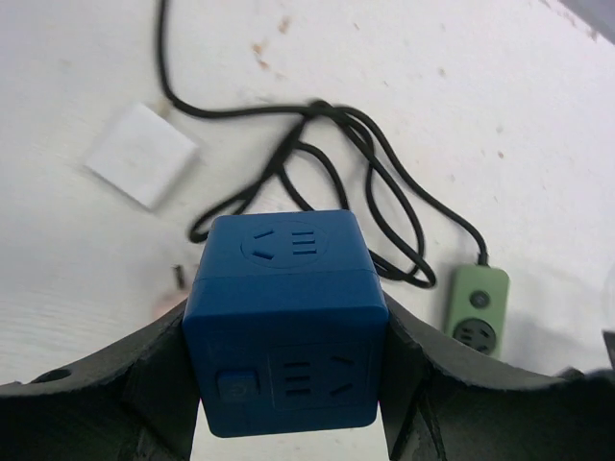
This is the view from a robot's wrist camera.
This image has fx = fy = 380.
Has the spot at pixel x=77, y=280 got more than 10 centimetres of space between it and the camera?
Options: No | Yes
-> Yes
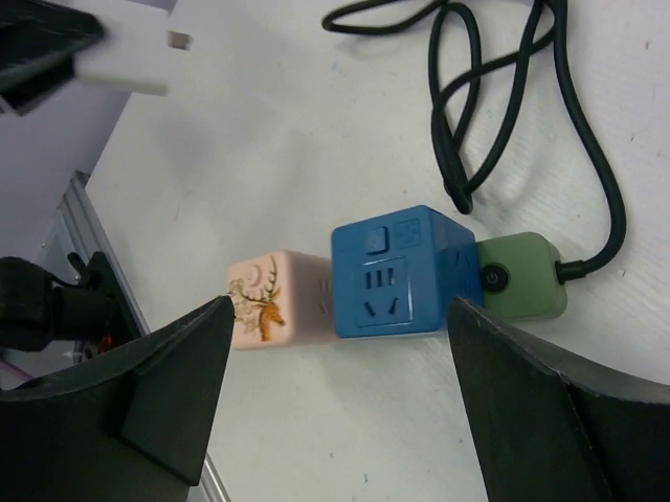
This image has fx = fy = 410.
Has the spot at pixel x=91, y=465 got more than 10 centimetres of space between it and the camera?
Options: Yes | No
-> No
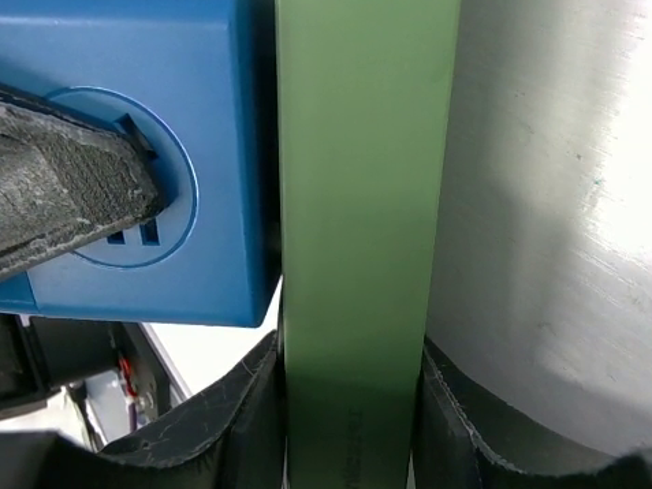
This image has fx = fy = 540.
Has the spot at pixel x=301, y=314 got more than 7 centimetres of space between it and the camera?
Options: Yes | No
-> Yes
